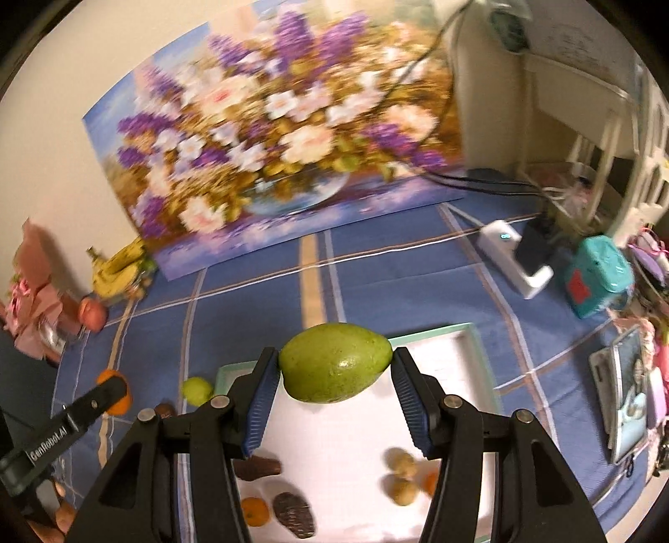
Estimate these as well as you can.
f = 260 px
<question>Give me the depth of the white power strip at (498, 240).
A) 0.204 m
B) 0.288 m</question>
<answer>B</answer>
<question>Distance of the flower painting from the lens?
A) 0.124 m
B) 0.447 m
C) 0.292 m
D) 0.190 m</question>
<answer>C</answer>
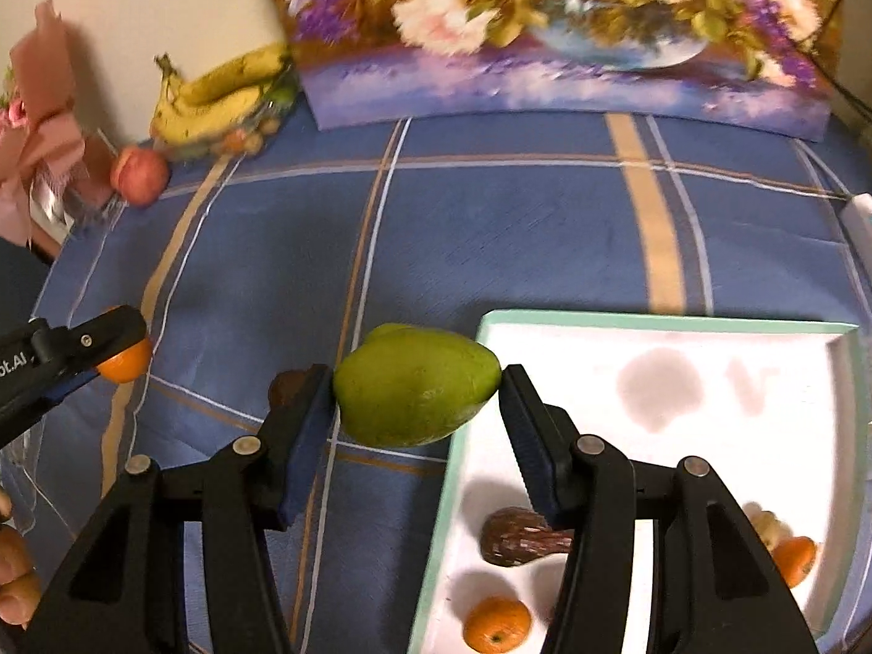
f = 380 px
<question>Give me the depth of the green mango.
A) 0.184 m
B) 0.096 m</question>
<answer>B</answer>
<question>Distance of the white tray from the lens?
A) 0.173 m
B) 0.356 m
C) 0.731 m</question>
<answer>A</answer>
